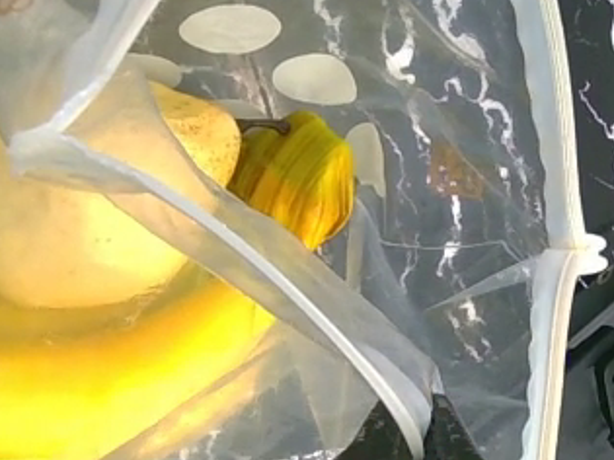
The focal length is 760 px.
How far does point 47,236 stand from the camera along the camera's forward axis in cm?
22.3

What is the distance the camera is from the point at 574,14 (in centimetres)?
43.7

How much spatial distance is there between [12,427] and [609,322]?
391mm

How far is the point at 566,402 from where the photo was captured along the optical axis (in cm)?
46.5

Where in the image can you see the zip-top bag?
(392, 4)

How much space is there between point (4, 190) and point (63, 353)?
49 mm

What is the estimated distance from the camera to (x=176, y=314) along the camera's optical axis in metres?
0.248

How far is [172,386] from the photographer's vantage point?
0.810ft

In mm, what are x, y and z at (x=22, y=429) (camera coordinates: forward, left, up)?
(223, 79, -56)

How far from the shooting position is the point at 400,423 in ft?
0.382

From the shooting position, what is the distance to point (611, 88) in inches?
18.26

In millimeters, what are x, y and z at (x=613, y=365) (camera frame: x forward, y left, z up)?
(479, -204, -90)

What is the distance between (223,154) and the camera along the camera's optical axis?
25.7 centimetres
